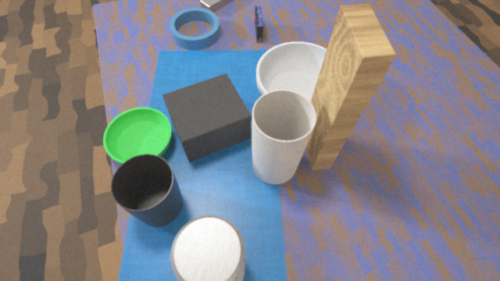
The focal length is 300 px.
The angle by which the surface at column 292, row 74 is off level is 2°.
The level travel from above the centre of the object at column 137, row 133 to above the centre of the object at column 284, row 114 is 20 cm.
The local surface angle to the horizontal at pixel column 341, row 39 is 90°.
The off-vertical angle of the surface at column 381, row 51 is 88°.
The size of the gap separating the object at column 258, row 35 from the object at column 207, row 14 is 7 cm.
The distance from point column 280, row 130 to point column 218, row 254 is 21 cm.
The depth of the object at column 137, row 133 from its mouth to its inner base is 2 cm.
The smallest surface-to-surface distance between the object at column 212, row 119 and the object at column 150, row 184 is 4 cm.
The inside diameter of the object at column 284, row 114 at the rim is 7 cm.
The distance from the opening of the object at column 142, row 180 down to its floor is 8 cm.
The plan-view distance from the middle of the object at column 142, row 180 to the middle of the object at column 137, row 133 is 10 cm.
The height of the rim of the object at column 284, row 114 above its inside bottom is 12 cm.
